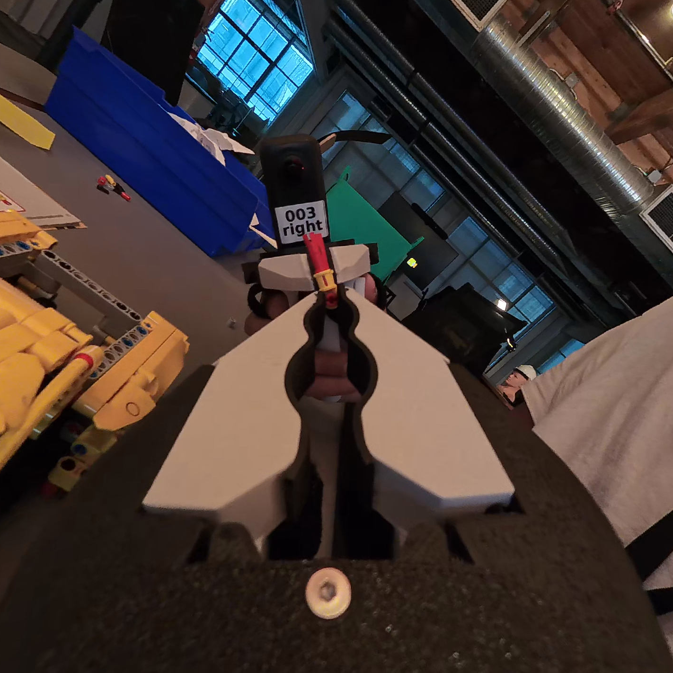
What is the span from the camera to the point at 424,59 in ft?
15.310

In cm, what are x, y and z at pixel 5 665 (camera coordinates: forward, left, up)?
(4.8, 4.0, -4.0)

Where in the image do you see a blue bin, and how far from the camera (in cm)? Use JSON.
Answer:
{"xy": [139, 139], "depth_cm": 45.8}

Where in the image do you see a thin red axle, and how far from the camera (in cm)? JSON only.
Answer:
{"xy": [316, 252], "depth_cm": 15.1}

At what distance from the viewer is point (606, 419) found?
314 mm

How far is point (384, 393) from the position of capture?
0.088 m

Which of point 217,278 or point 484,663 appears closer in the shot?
point 484,663

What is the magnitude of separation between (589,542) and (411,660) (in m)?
0.035

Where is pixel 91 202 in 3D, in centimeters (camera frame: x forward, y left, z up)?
(36.7, 23.8, 13.0)

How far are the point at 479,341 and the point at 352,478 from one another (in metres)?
1.092

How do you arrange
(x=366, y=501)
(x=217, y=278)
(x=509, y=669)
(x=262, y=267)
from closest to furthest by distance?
(x=509, y=669), (x=262, y=267), (x=366, y=501), (x=217, y=278)

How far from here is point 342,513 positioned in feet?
0.876

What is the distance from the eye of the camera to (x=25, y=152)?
348 mm

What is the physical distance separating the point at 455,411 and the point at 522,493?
0.021 meters

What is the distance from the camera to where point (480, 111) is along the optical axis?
4.629 metres

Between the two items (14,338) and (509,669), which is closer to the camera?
(509,669)

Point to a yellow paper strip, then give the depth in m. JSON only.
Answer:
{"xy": [1, 112], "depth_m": 0.366}

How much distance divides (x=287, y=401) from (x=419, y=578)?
0.143 feet

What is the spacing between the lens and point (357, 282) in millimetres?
200

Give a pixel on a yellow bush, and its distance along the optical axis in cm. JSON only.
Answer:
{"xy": [323, 279], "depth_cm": 14.5}

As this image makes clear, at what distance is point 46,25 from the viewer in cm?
372.5
